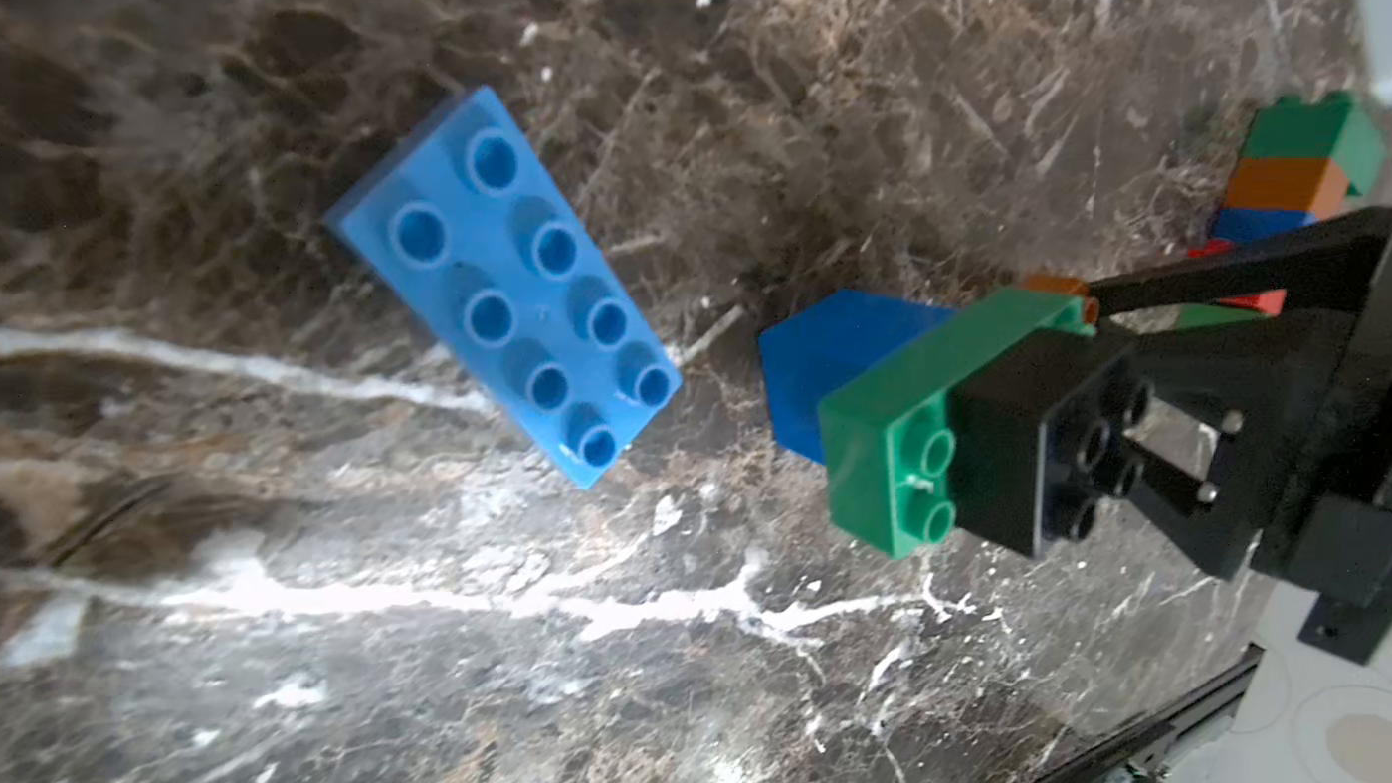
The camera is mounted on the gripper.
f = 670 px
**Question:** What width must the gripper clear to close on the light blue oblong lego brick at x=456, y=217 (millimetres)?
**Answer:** Looks like 30 mm.

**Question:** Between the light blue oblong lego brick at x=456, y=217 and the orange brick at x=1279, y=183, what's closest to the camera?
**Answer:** The closer one is the light blue oblong lego brick.

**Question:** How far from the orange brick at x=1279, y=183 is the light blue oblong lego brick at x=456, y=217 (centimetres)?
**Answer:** That's roughly 34.7 cm.

